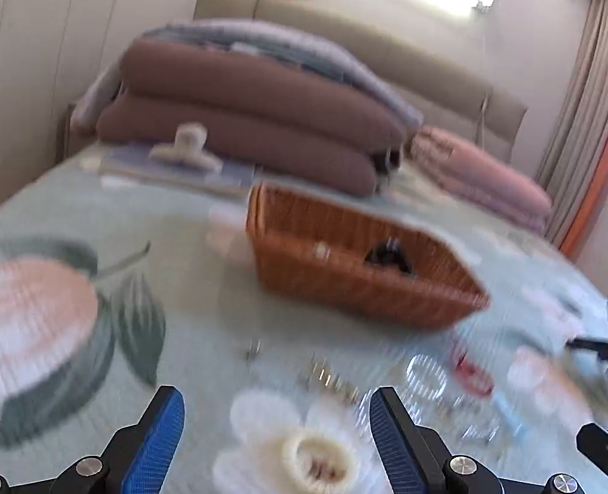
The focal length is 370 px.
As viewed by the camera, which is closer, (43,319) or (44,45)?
(43,319)

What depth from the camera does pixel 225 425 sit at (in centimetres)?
21.9

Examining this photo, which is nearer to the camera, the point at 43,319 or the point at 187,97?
the point at 43,319

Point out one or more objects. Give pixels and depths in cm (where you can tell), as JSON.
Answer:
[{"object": "cream ring", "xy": [317, 462]}, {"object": "brown wicker basket", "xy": [364, 271], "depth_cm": 33.7}]

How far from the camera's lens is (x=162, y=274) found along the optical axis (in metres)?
0.35

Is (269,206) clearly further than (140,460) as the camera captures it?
Yes

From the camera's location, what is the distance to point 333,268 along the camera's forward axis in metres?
0.33

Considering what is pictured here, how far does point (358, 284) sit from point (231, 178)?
356 millimetres

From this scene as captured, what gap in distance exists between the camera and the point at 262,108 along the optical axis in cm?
70.9

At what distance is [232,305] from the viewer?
0.34 m

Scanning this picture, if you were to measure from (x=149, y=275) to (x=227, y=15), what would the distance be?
1656 mm

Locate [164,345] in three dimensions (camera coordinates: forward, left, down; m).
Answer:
(0.264, 0.109, 0.075)

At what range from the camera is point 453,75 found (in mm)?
1733

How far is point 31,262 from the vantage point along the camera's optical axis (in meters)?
0.29

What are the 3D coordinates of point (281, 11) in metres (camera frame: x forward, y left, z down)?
(1.526, 0.086, -1.160)

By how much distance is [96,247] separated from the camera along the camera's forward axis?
13.67 inches

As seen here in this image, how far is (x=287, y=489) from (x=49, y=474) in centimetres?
14.7

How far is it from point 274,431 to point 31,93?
161.2 centimetres
